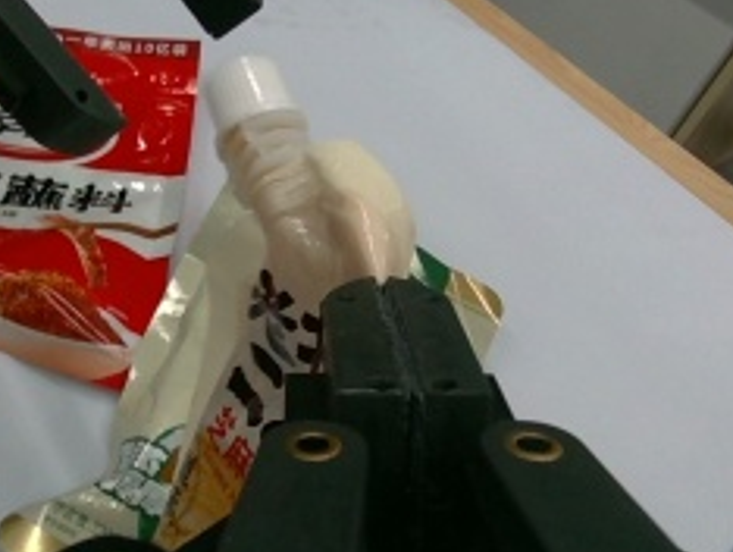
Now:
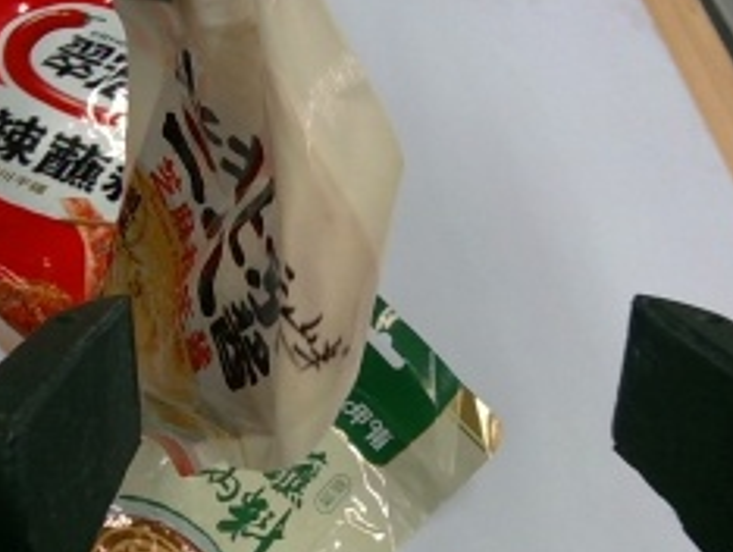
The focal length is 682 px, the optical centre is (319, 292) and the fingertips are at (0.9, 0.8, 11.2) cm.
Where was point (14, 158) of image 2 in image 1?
out of view
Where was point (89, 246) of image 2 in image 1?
[76, 240]
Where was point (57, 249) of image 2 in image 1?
[47, 248]
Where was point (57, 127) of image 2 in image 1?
[10, 170]
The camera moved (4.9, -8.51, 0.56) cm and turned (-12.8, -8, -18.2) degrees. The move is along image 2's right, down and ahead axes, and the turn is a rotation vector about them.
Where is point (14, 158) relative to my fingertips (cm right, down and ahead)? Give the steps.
Match in image 1: out of view, so can't triangulate
Depth ≈ 27.7 cm
Right of the camera = (x - centre x) · depth / focal length = (14 - 319) · 27.7 / 682 = -12.4 cm
Down from the camera = (y - centre y) · depth / focal length = (158 - 292) · 27.7 / 682 = -5.4 cm
Offset = (right, down, depth) - fingertips = (-12.4, -5.4, 27.7) - (0.9, 0.8, 11.2) = (-13.3, -6.2, 16.5) cm
Would the fingertips close on that exact spot? no
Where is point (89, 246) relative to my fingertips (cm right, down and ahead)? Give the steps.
Match in image 1: (76, 240)
Lens distortion: small
Without the rotation = (76, 240) rotated by (12.8, 8, 18.2) degrees = (220, 28)
Parallax in y = 28 - 246 = -218 px
Pixels from centre = 28 - 292 = -264 px
Depth = (focal length · move down - pixels from centre · move ahead) / parallax = (682 · (-8.51) - (-264) · 0.56) / (-218) = (-5803.82 - (-147.84)) / (-218) = -5655.98 / (-218) = 25.9 cm
Right of the camera = (x - centre x) · depth / focal length = (89 - 319) · 25.9 / 682 = -8.7 cm
Down from the camera = (y - centre y) · depth / focal length = (246 - 292) · 25.9 / 682 = -1.7 cm
Offset = (right, down, depth) - fingertips = (-8.7, -1.7, 25.9) - (0.9, 0.8, 11.2) = (-9.6, -2.5, 14.7) cm
Would the fingertips close on that exact spot? no
